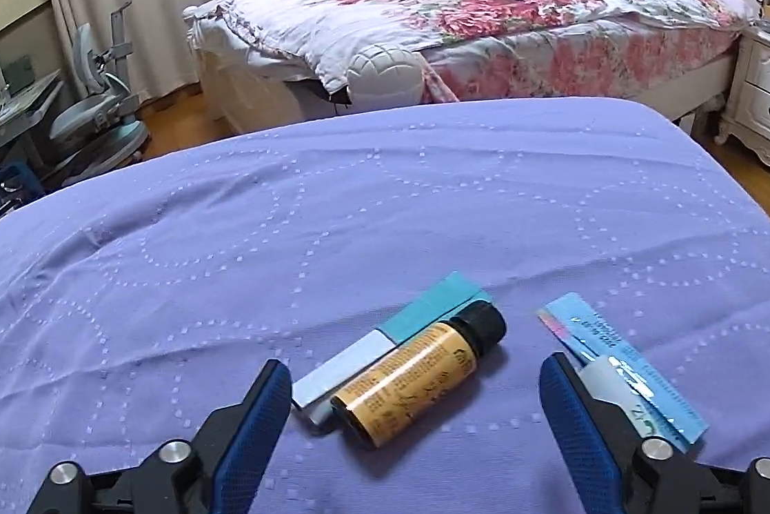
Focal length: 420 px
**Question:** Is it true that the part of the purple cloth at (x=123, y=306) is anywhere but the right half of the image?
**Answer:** yes

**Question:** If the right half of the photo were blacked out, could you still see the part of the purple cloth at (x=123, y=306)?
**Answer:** yes

